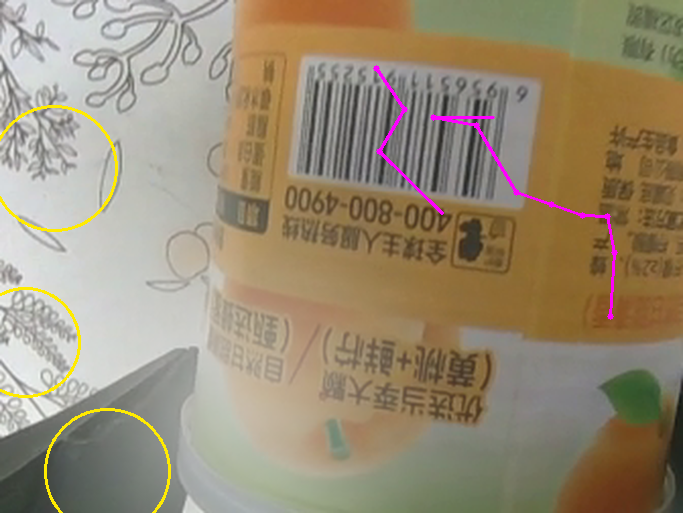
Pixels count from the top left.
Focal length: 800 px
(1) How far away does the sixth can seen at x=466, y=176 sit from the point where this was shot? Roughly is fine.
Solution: 8 cm
